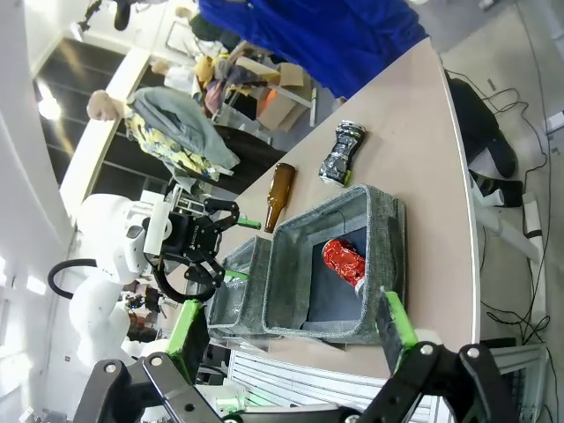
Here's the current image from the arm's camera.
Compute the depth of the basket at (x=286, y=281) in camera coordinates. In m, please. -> 0.65 m.
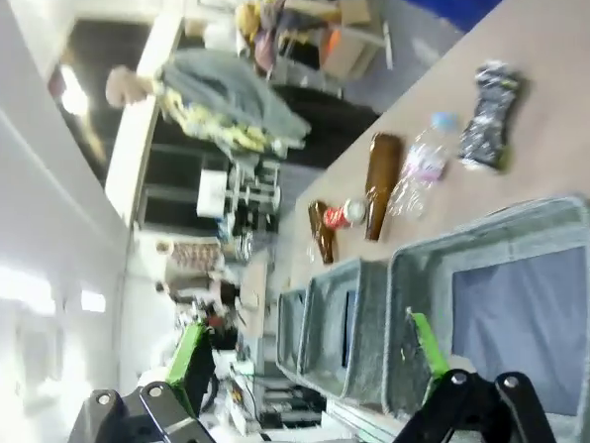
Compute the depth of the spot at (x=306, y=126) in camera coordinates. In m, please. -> 1.29 m.
